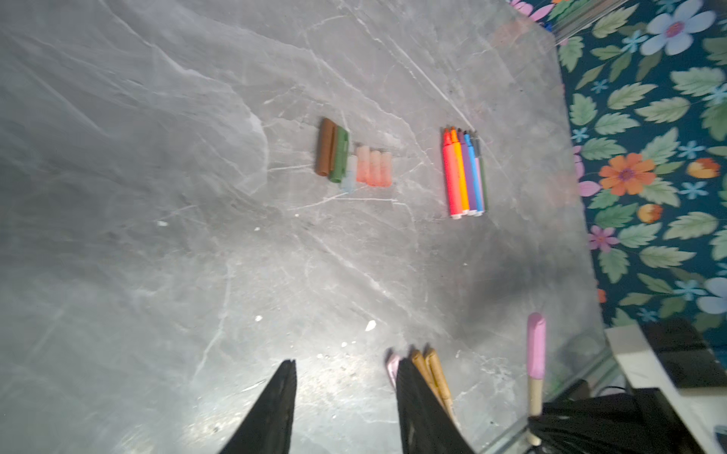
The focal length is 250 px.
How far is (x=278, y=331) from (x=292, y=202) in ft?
0.37

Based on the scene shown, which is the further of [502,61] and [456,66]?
[502,61]

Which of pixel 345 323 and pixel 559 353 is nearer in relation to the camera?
pixel 345 323

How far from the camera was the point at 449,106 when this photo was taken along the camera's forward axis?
392 mm

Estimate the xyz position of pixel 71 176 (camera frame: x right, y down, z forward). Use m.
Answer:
(-0.193, -0.035, 0.176)

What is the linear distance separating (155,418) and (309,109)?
28.1 cm

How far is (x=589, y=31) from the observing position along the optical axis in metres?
0.62

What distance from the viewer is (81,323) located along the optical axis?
171mm

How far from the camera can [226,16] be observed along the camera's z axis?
24.0 cm

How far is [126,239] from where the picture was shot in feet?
0.61

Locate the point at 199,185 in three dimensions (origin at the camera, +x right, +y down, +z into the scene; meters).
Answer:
(-0.125, -0.035, 0.214)

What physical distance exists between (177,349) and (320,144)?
0.700 ft

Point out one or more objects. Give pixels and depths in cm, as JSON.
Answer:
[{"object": "loose pen caps", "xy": [364, 168], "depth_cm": 28.3}]

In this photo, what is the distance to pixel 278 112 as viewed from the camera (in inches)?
10.00

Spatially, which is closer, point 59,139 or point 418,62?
point 59,139

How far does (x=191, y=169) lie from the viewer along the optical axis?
0.21 m

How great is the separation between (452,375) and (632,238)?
597 mm

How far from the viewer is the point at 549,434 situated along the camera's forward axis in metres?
0.23
